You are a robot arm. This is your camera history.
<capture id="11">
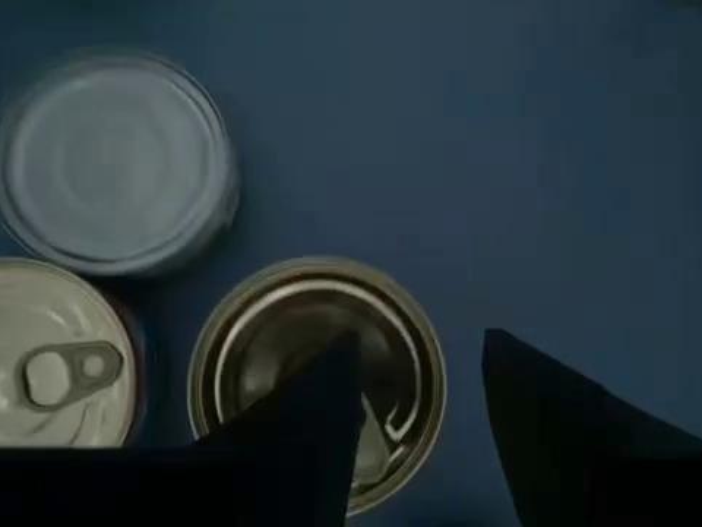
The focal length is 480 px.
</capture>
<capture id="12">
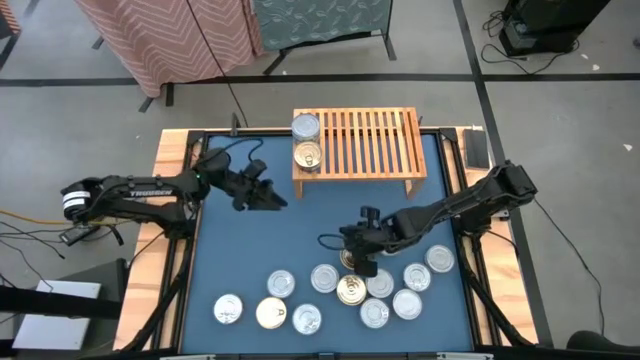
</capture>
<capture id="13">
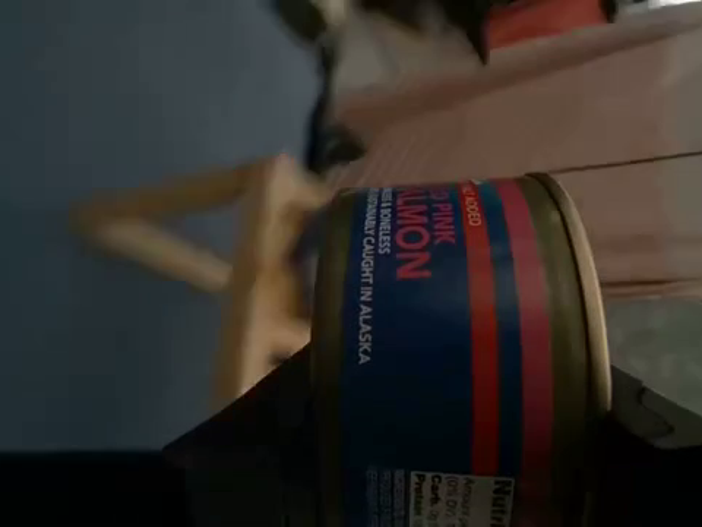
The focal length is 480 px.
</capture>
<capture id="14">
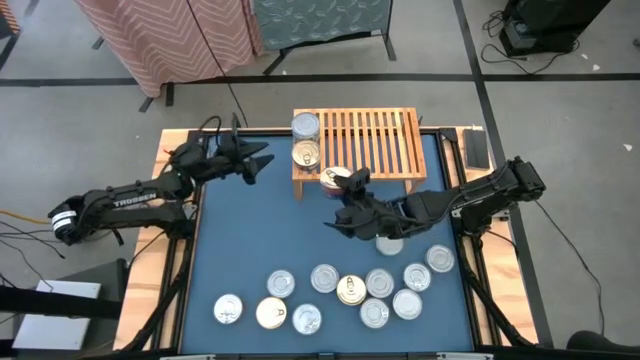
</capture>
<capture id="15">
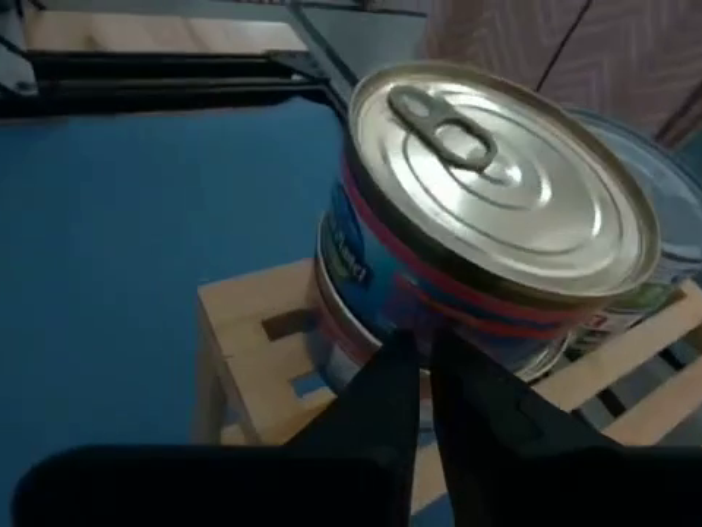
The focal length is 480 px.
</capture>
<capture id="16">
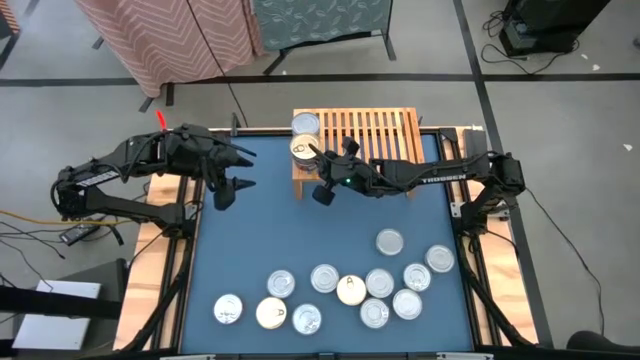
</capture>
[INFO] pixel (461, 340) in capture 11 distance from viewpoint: 20.9 cm
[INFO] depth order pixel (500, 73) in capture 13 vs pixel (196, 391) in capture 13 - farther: Pixel (500, 73) in capture 13
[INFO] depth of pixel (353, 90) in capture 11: 22.3 cm
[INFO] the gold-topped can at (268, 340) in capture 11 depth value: 16.1 cm
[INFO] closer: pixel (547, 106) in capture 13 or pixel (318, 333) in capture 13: Pixel (318, 333) in capture 13
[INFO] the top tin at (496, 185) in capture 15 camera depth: 11.8 cm
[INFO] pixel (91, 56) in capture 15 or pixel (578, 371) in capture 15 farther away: Pixel (91, 56) in capture 15
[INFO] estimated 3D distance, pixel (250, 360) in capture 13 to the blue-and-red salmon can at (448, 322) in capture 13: 16.6 cm
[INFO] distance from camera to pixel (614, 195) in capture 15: 12.6 cm
